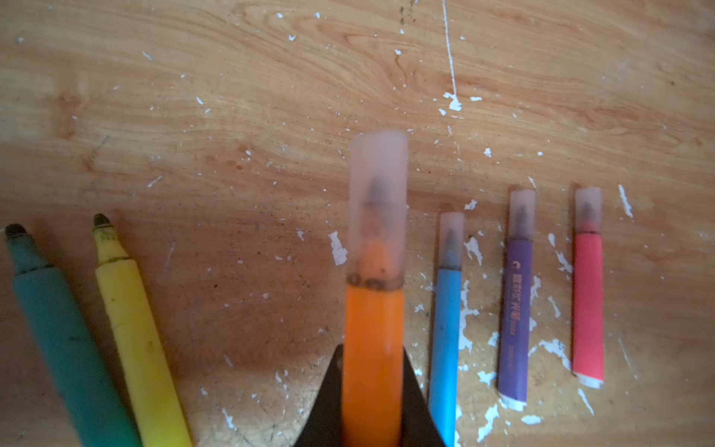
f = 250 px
the yellow pen at column 135, row 329 depth (from camera) (centimeters) = 11.8
viewer distance to the surface at column 308, row 118 (centimeters) = 16.8
which farther the surface at column 503, row 140 or the surface at column 284, row 132 = surface at column 503, row 140
the surface at column 178, row 353 camera distance (centimeters) = 13.0
the surface at column 534, row 339-the surface at column 396, row 314 closer to camera = surface at column 396, row 314
range to the surface at column 597, row 321 (centimeters) = 17.4
direct distance the surface at column 284, row 132–the yellow pen at column 135, row 329 (centimeters) = 12.4
